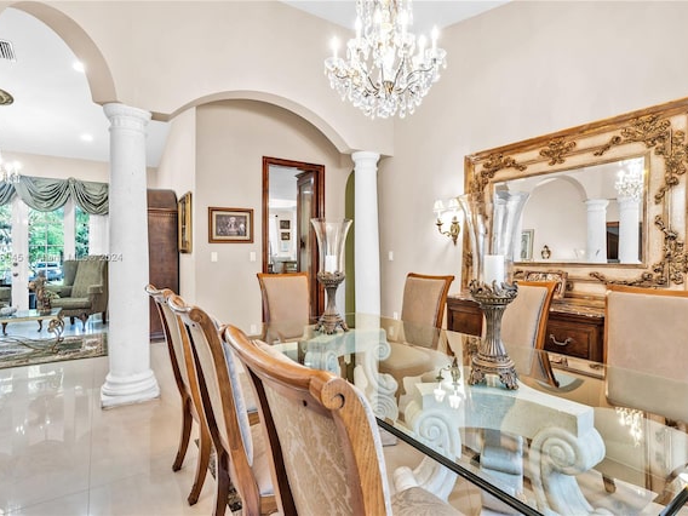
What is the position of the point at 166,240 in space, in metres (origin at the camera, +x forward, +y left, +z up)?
(5.09, 2.31, 0.23)

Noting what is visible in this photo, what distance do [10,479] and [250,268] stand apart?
272cm

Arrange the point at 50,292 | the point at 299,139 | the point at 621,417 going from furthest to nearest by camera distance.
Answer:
the point at 50,292
the point at 299,139
the point at 621,417

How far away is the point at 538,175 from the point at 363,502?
3.17m

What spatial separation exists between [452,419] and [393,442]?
1.20 meters

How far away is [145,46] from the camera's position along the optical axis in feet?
9.68

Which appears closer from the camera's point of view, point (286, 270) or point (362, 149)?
point (362, 149)

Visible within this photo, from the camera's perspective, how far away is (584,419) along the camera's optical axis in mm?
1128

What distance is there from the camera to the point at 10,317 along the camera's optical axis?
4.58m

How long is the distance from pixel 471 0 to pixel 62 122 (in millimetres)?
5470

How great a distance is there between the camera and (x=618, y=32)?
8.62ft

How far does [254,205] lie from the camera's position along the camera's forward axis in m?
4.46

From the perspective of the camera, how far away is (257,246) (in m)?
4.48

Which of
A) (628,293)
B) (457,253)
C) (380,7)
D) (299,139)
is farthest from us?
(299,139)

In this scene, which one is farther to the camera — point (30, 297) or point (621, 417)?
point (30, 297)

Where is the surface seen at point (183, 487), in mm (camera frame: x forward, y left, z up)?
(1891, 776, -1112)

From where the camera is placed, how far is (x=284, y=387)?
0.60m

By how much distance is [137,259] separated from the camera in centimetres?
293

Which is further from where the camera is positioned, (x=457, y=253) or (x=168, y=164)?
(x=168, y=164)

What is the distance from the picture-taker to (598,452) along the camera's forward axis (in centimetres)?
99

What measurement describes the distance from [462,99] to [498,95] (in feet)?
1.30

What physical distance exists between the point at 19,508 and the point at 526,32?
4.45 meters

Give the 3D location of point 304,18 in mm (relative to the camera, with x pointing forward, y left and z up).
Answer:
(3769, 380, 2332)
